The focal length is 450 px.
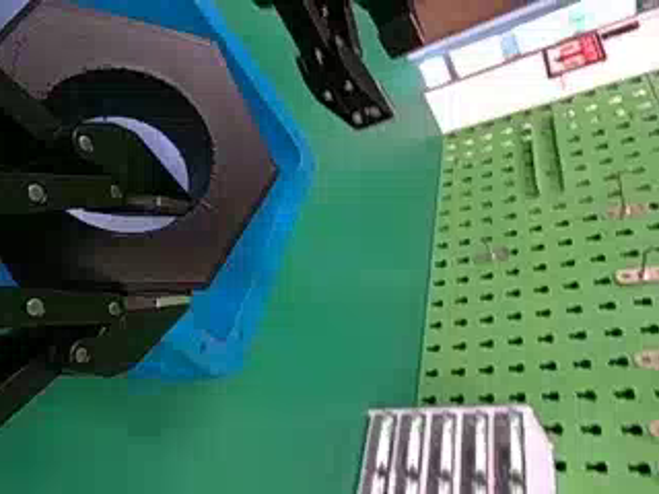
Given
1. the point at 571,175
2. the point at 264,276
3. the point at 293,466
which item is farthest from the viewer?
the point at 571,175

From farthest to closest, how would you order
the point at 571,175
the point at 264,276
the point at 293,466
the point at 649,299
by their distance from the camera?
the point at 571,175
the point at 649,299
the point at 293,466
the point at 264,276

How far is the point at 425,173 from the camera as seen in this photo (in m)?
1.026

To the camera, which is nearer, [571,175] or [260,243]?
[260,243]

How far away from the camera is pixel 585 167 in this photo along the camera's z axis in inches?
34.77

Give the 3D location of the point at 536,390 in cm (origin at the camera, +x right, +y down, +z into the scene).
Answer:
(32.1, 22.3, 66.0)

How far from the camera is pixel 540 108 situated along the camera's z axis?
1.081 metres

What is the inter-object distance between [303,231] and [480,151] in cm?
69.1

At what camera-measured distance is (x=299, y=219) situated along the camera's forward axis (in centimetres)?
58.5

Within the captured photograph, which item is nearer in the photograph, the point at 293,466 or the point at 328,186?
the point at 293,466

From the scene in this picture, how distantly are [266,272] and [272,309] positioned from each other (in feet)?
0.568

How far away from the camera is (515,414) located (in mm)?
505

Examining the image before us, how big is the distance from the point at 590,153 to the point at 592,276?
0.324 meters

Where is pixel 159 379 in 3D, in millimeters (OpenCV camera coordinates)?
(-146, 115, 395)

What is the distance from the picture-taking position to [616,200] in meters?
0.796

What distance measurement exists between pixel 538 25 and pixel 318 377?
3.062 m

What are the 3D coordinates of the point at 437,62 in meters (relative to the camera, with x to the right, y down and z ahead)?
(0.770, -1.312, 3.110)

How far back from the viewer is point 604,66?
118.1 centimetres

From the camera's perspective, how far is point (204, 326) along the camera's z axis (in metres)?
0.324

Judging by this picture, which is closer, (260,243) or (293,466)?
(260,243)

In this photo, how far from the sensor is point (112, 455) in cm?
35.2

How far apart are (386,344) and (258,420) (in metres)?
0.288

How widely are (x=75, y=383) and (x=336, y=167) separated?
17.93 inches
